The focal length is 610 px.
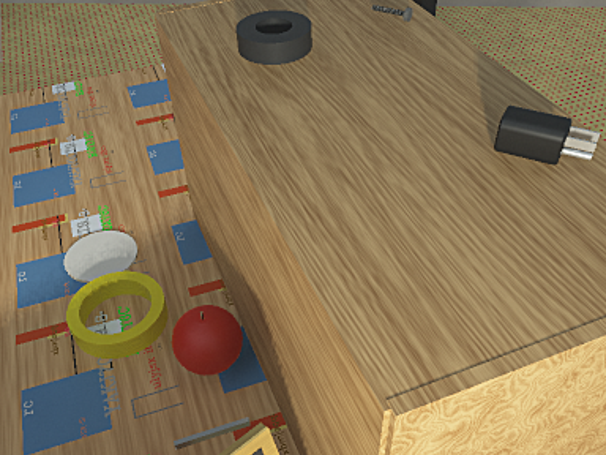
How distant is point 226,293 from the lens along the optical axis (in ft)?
2.237

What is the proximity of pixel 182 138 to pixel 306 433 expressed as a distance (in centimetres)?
35.8

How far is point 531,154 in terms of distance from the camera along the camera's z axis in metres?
0.410

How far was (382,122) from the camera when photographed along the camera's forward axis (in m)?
0.457

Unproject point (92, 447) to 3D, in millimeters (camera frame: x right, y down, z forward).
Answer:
(-192, 200, 544)

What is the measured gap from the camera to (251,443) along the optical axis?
1.136ft

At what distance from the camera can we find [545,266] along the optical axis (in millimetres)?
344

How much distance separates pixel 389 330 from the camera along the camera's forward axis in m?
0.312

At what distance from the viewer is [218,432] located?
1.788ft

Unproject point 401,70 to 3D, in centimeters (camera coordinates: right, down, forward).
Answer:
(8.1, -12.8, 51.5)

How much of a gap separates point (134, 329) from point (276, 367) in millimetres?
179

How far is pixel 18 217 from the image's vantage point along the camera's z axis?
0.790 meters

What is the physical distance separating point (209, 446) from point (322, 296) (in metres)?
0.282
